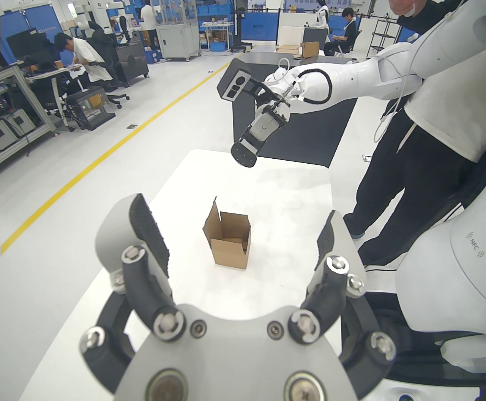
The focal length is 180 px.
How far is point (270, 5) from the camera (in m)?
5.404
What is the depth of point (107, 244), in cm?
7.7
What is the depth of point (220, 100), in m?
2.985
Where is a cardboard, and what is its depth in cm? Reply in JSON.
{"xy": [228, 234], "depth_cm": 50.8}
